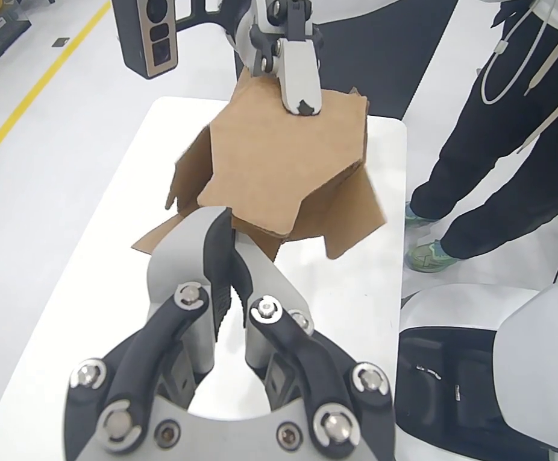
Could you tell me how far apart point (513, 192) and point (282, 447) really are? Tell me briefly.
=> The distance from point (513, 192) to point (282, 447) is 982 mm.
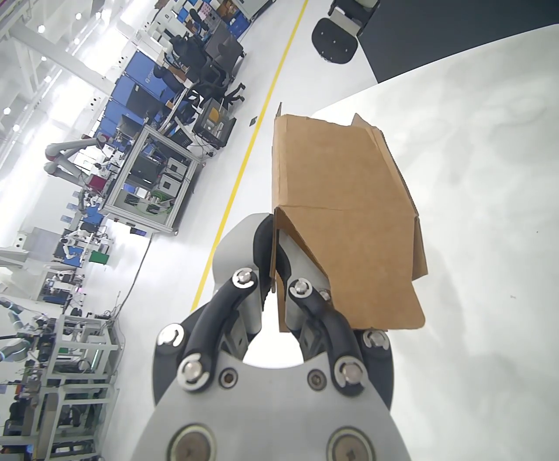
Could you tell me how far apart point (468, 346) and point (96, 144) really are? Tell me briefly.
=> The distance from point (468, 346) to point (96, 144) is 3693 mm.
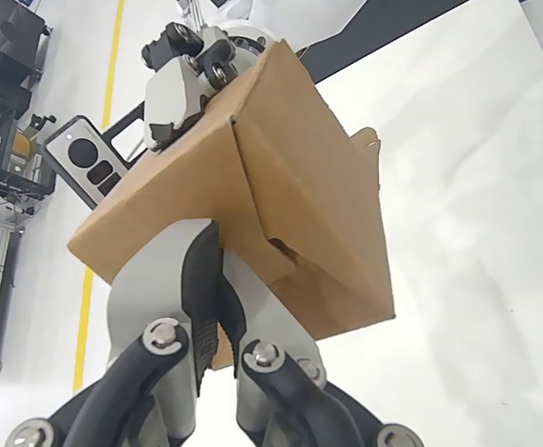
Could you tell me how far apart point (276, 312) and point (47, 357) really are? Tell me briefly.
=> The distance from point (276, 312) to point (47, 357) is 2551 mm.
